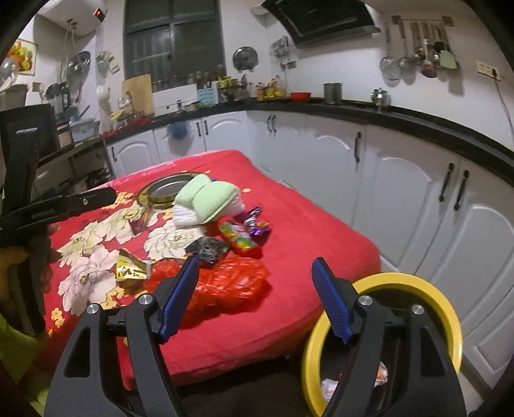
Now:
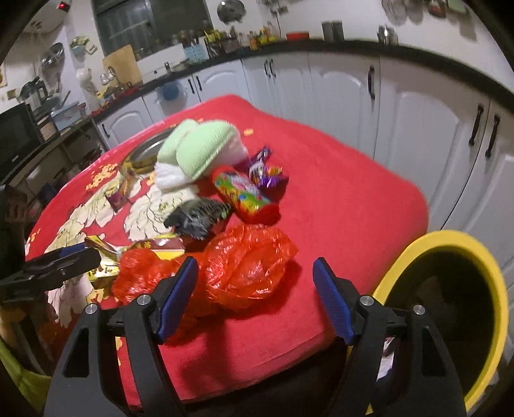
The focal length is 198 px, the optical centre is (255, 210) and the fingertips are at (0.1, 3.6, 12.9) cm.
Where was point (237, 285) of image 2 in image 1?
[232, 288]
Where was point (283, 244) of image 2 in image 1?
[262, 269]
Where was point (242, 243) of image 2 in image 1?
[237, 266]
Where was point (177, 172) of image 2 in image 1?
[191, 214]
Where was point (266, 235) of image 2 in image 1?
[252, 263]
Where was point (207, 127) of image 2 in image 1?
[218, 185]
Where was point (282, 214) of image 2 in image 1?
[264, 253]
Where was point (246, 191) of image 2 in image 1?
[241, 236]
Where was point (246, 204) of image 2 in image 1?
[240, 244]
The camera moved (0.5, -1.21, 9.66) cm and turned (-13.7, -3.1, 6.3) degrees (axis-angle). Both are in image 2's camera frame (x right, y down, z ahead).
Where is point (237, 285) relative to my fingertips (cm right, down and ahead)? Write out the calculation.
Match in image 1: (232, 288)
Lens distortion: too large to triangulate
Estimated depth ≈ 11.9 cm
Right of the camera ≈ -1.1 cm
Down from the camera ≈ 4.8 cm
Offset = (right, down, depth) - fingertips = (-1.1, 4.8, 11.9) - (0.1, 3.6, 12.9) = (-1.2, 1.2, -1.0) cm
Between the fingers? yes
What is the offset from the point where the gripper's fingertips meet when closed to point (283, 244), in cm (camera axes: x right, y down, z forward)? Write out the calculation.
Match in image 1: (262, 269)
Lens distortion: too large to triangulate
Estimated depth ≈ 13.7 cm
Right of the camera = (x - centre x) · depth / focal length = (283 - 255) · 13.7 / 198 = 1.9 cm
Down from the camera = (y - centre y) · depth / focal length = (244 - 210) · 13.7 / 198 = 2.4 cm
Offset = (right, down, depth) - fingertips = (1.9, 2.4, 13.7) - (0.1, 3.6, 12.9) = (1.8, -1.2, 0.8) cm
Between the fingers? maybe
